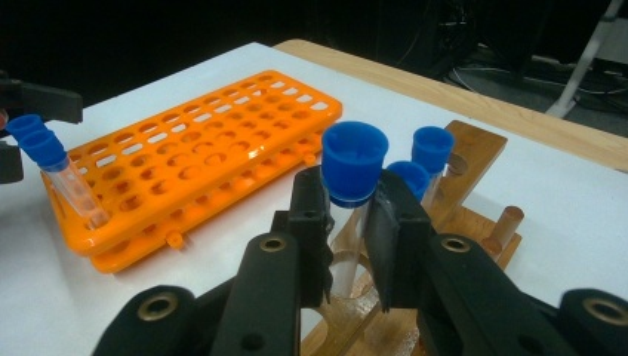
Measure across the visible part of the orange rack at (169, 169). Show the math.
True span ≈ 23.7 cm
Edge pixels: (59, 226), (341, 109)
Span in the image = √((341 − 59)² + (226 − 109)²) = 305 px
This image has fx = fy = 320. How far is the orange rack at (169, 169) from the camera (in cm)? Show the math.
Depth = focal length × true span / span in the image = 320 × 23.7 / 305 = 24.9 cm
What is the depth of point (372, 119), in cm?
37.2
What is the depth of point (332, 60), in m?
0.548
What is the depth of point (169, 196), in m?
0.228
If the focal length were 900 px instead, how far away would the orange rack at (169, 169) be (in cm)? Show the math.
Depth = focal length × true span / span in the image = 900 × 23.7 / 305 = 69.9 cm
